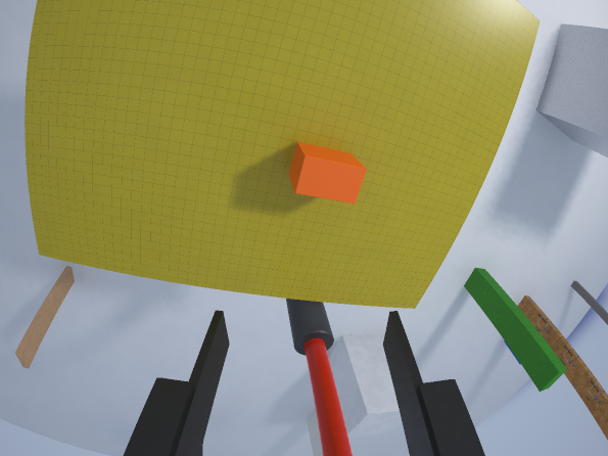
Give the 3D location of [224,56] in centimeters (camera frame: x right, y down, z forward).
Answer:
(-10.6, -22.9, 36.2)

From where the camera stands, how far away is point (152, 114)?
0.381 meters

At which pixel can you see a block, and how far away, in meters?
[326, 173], 0.396 meters

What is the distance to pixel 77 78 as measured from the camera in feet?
1.072

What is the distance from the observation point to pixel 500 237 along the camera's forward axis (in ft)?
5.717

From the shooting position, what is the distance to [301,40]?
1.203 ft

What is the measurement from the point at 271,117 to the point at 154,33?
8.15 inches

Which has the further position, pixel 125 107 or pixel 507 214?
pixel 507 214

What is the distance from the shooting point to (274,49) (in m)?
0.368

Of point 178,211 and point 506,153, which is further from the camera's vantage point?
point 506,153

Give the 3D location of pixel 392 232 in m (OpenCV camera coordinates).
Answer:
(0.163, 0.008, 0.552)

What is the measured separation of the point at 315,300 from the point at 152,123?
1.429 ft

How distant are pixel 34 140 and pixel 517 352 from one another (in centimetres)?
208.7

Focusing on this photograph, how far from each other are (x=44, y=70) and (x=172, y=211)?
317mm

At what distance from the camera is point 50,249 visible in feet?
1.480

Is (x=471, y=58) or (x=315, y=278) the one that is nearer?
(x=471, y=58)

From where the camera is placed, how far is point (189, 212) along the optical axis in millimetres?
468

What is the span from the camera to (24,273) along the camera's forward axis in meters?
1.313
